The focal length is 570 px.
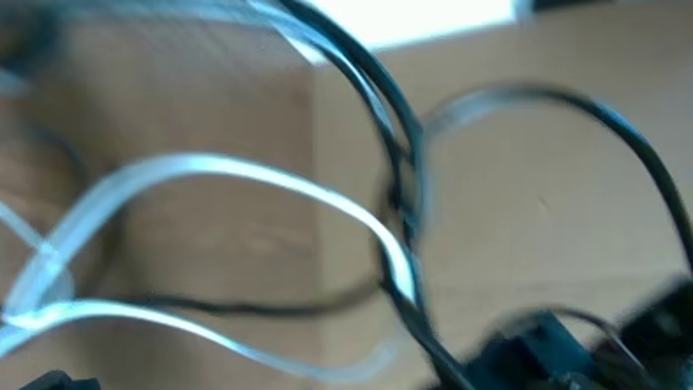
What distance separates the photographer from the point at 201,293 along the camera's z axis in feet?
2.033

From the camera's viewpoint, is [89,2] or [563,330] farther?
[89,2]

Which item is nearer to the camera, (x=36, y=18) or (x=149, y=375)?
(x=36, y=18)

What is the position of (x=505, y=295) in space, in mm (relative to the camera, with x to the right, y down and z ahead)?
(239, 152, 879)

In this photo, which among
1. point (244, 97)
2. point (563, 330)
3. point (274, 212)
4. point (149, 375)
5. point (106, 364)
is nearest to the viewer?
point (563, 330)

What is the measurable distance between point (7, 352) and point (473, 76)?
0.771 metres

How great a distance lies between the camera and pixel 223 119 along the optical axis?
70.4 cm

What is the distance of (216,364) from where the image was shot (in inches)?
24.78

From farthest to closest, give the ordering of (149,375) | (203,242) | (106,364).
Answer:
(203,242), (149,375), (106,364)

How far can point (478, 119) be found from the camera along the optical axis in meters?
0.927

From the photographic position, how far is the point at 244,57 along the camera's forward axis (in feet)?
2.553

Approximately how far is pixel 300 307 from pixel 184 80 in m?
0.413

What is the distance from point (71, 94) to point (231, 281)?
1.005 ft

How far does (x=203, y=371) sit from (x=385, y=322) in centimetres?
39.5

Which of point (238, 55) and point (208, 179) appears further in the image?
point (238, 55)

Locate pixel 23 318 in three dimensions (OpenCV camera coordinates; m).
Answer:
(-0.229, 0.087, 0.391)

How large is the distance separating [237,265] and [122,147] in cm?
23.9

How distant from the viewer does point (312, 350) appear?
91.9 cm

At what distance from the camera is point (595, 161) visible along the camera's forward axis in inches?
33.85

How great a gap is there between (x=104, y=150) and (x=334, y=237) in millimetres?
542

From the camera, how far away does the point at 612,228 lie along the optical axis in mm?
841

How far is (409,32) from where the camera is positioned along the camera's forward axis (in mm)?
953

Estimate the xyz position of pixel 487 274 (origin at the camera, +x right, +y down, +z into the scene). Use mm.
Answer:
(215, 122, 892)
